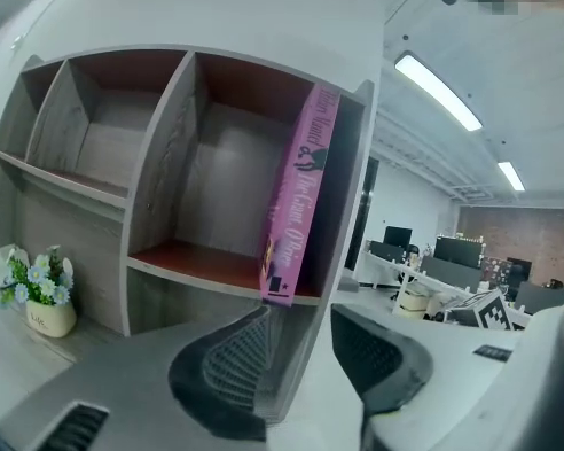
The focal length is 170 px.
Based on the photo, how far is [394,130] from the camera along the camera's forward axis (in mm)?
2084

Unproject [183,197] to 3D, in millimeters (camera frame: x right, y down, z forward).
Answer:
(-180, -48, 297)

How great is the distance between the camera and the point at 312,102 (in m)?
0.15

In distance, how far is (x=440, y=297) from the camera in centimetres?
180.6

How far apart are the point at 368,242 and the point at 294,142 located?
3544 mm

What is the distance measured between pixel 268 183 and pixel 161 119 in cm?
19.8

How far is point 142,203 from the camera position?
0.19m

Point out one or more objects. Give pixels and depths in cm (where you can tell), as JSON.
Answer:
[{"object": "shelf", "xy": [164, 171], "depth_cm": 21.7}, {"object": "book", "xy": [300, 188], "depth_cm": 16.1}, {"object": "flowers", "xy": [37, 274]}]

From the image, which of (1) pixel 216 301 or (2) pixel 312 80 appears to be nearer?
(2) pixel 312 80

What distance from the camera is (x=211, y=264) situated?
0.788ft

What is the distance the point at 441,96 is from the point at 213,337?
2020 millimetres

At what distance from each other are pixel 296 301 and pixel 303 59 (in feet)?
1.59

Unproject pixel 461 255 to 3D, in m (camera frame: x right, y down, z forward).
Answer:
(2.033, 0.383, 1.358)

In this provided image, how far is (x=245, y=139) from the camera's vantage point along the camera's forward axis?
300mm

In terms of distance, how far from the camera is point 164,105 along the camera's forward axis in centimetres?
16.1

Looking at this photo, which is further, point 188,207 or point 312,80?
point 188,207

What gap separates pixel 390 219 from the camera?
329.8cm

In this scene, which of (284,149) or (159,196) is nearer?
(159,196)
